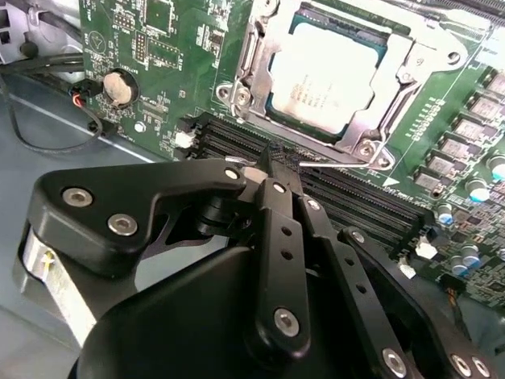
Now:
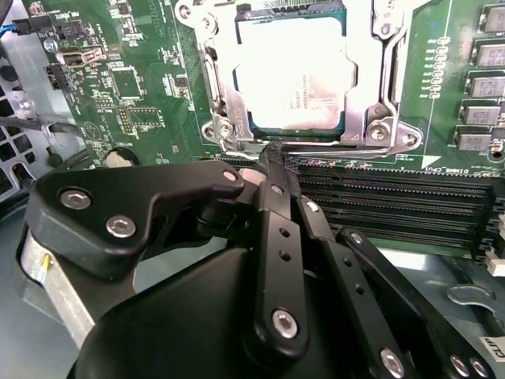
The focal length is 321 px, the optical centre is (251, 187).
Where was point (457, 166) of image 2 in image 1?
[407, 193]
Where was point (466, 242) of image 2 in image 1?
[389, 247]
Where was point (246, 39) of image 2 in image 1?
[297, 32]
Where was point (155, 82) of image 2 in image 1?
[190, 27]
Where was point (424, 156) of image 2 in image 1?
[388, 178]
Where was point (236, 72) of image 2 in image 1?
[275, 55]
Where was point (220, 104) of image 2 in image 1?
[247, 75]
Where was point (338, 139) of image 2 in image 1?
[333, 143]
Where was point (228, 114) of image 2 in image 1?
[251, 86]
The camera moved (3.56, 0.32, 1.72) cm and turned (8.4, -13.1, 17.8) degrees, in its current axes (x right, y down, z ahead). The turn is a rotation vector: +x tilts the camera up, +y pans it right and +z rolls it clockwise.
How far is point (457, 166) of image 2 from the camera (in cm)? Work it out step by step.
Same point in image 1: (407, 193)
Lens distortion: small
With the camera's turn undone = (407, 193) rotated by (-8.4, 13.1, -17.8) degrees = (511, 176)
Parallax in x = 511 - 457 = 54 px
Pixels from centre = 511 - 251 = 260 px
Depth = (focal length * move right - pixels from centre * move ahead) / parallax = (321 * 3.56 - 260 * 1.72) / 54 = (1142.76 - 447.2) / 54 = 695.56 / 54 = 12.9 cm
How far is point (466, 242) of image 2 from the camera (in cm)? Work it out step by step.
Same point in image 1: (389, 247)
Lens distortion: small
With the camera's turn undone = (389, 247) rotated by (-8.4, 13.1, -17.8) degrees = (516, 243)
Parallax in x = 516 - 466 = 50 px
Pixels from centre = 516 - 251 = 265 px
Depth = (focal length * move right - pixels from centre * move ahead) / parallax = (321 * 3.56 - 265 * 1.72) / 50 = (1142.76 - 455.8) / 50 = 686.96 / 50 = 13.7 cm
